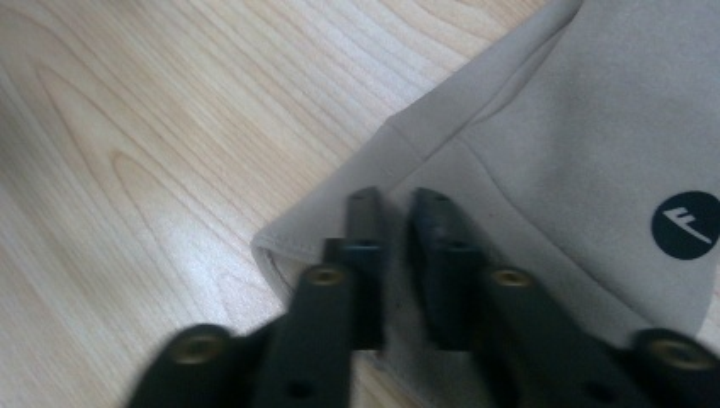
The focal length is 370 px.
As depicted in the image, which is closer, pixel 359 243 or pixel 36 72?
pixel 359 243

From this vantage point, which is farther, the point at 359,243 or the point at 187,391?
the point at 359,243

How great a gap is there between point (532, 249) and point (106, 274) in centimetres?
13.0

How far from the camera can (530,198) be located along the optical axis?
3.94 inches

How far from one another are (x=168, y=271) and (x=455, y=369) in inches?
3.62

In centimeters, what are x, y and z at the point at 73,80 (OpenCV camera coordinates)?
(-10.6, -4.6, 13.6)

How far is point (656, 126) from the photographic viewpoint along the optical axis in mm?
101

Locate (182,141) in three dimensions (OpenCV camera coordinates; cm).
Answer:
(-6.2, -2.2, 12.9)

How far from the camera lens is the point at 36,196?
0.126m

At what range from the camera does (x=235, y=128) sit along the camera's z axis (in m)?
0.129

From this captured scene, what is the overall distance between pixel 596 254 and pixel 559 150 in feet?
0.096

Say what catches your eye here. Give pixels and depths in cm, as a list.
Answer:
- glove (544, 128): 10.4 cm

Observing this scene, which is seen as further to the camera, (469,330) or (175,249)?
(175,249)

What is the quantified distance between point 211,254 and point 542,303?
0.321 ft

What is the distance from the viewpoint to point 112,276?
0.119 m

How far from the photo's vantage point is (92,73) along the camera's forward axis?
0.136m

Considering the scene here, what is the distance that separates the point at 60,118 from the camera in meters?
0.133

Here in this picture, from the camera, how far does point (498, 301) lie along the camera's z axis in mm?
63
